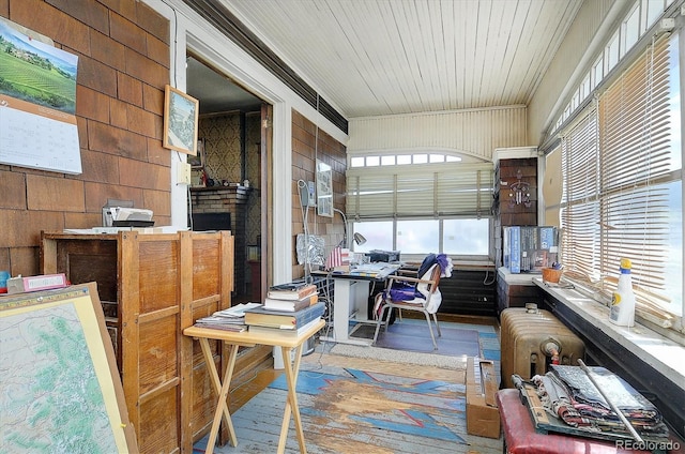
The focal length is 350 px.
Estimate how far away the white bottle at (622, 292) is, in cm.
159.6
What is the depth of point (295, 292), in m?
1.80
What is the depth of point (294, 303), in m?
1.76
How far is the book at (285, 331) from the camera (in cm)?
169.5
